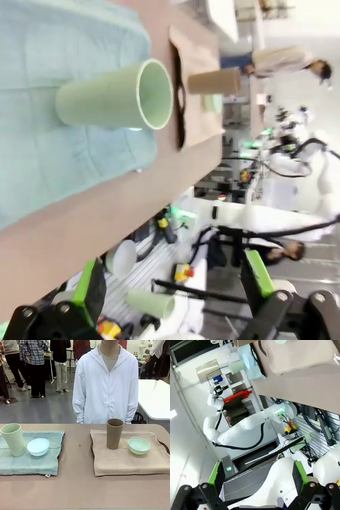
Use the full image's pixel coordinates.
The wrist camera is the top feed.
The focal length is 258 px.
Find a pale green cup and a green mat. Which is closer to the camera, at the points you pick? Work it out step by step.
Pale green cup: at (116, 94), depth ≈ 28.7 cm
Green mat: at (35, 142), depth ≈ 33.5 cm
Compare the depths: 28.7 < 33.5
Answer: pale green cup
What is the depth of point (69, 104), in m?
0.34
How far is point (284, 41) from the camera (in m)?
3.49
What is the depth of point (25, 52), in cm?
29.9
